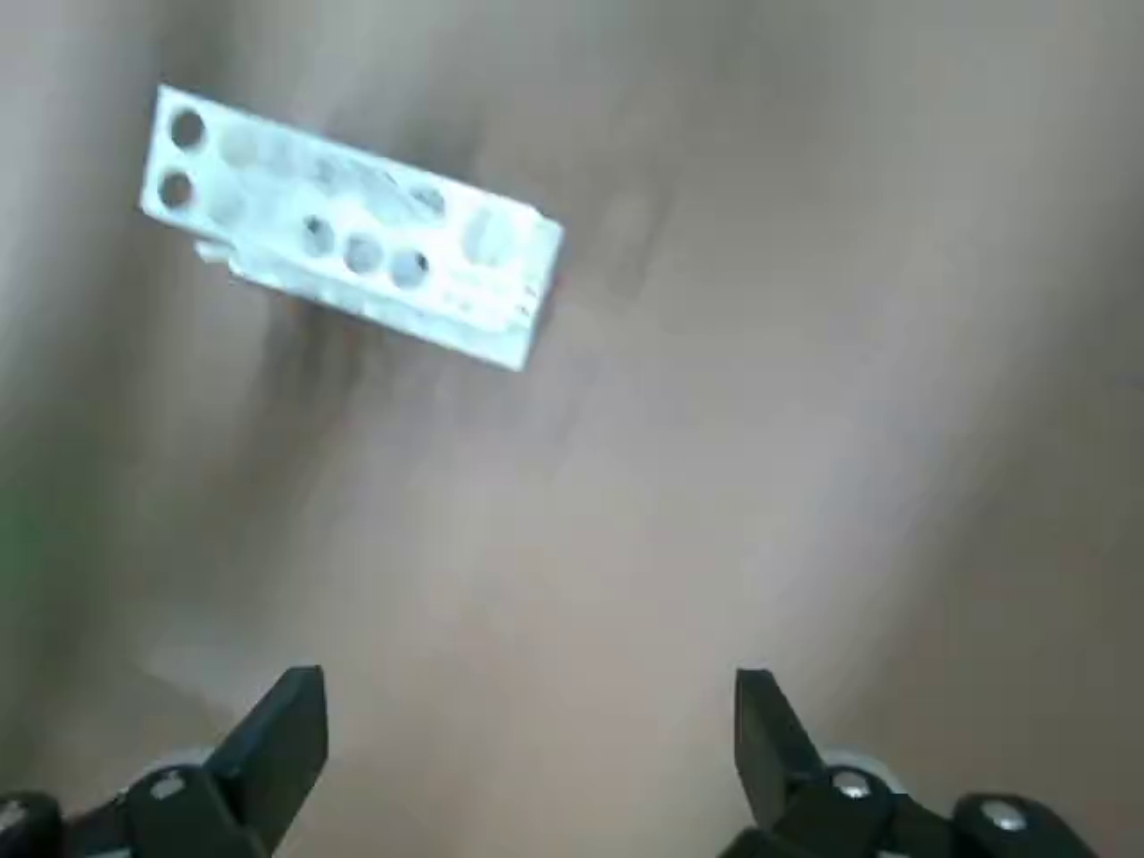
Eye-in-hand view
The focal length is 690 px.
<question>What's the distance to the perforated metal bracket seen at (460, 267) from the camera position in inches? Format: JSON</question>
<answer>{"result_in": 14.8}</answer>
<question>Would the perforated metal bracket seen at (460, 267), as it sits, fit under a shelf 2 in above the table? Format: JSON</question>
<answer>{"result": false}</answer>
